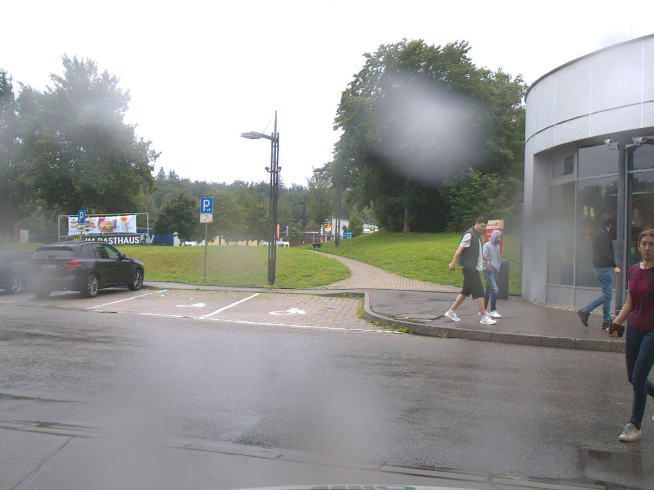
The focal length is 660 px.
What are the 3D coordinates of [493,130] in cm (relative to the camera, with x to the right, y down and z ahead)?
(1096, -716, 4326)

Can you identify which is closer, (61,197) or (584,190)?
(584,190)

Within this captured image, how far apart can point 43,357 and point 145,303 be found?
30.3ft

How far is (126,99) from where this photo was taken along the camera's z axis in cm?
5409

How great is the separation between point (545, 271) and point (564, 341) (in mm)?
7072

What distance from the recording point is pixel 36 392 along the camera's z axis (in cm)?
692

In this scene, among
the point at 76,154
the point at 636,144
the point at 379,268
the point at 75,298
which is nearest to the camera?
the point at 636,144

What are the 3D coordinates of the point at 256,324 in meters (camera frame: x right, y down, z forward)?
(-1.42, 1.53, 13.30)

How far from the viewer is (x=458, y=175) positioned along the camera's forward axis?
144 ft

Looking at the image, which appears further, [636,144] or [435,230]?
[435,230]

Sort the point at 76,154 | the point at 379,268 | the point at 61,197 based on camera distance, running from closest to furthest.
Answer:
1. the point at 379,268
2. the point at 76,154
3. the point at 61,197

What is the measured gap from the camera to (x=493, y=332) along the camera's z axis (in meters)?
10.7

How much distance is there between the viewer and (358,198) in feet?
183

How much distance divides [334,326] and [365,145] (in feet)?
102

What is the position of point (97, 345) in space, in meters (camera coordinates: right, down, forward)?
(-3.49, 1.46, 10.06)

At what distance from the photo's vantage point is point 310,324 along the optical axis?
13.3 metres

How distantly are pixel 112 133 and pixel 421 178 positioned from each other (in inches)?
931

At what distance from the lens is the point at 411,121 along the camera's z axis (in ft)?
144

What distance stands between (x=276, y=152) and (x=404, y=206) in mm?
24638

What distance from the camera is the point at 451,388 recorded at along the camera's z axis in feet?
39.3

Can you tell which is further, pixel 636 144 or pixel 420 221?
pixel 420 221

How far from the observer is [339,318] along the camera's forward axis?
14072 millimetres

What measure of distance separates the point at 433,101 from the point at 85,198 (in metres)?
31.6
